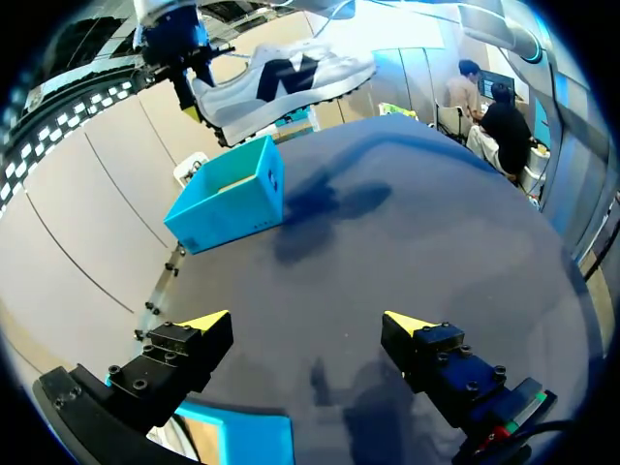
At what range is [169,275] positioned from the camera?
185.2 cm

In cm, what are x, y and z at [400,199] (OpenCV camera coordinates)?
(21.0, -8.7, 42.8)

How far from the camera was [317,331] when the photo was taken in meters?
0.290

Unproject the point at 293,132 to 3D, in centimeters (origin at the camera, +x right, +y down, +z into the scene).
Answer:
(-16.3, -112.5, 198.9)

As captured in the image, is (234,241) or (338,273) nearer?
(338,273)

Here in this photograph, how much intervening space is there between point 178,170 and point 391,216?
236.9 centimetres

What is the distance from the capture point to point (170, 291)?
1713mm

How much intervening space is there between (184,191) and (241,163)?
0.259 m

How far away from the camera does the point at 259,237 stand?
492 mm

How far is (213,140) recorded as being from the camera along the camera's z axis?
7.482 ft

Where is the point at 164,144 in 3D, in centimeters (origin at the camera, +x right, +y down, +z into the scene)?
(-171.8, -110.4, 181.5)

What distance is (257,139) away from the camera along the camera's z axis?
67.5 centimetres

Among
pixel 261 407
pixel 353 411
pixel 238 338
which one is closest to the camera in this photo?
pixel 353 411

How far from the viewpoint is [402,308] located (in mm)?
270

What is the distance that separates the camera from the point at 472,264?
0.266m

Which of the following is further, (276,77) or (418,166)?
(418,166)

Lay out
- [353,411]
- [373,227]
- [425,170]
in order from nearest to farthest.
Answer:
[353,411]
[373,227]
[425,170]

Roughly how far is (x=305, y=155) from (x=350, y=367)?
72.6cm

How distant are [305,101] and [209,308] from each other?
0.421 meters

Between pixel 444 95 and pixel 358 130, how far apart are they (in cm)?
131.9

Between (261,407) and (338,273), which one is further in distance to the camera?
(338,273)

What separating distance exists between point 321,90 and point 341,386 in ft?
1.315

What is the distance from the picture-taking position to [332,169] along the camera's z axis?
612mm
